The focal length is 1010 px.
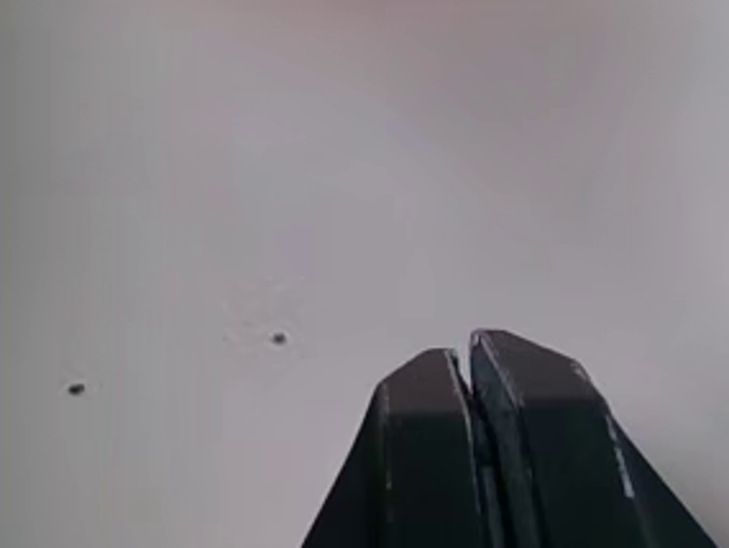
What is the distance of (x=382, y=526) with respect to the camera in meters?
0.07

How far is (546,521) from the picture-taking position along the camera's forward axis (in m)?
0.07

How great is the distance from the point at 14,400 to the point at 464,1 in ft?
0.50

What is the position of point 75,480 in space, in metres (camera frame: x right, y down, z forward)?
(-0.050, 0.035, 0.172)

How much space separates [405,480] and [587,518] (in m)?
0.01

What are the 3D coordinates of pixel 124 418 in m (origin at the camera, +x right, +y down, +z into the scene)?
(-0.043, 0.026, 0.180)

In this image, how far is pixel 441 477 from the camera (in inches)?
2.78

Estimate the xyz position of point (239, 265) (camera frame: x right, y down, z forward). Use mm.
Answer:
(-25, -2, 205)

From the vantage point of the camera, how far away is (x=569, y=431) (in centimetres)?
7.4

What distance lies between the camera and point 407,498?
0.07 metres

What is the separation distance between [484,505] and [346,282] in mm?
132

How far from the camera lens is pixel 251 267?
0.670ft

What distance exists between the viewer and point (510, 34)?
0.837 ft

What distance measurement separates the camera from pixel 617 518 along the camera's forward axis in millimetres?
67

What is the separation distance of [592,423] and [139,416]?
0.399ft

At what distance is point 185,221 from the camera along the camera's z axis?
8.35 inches
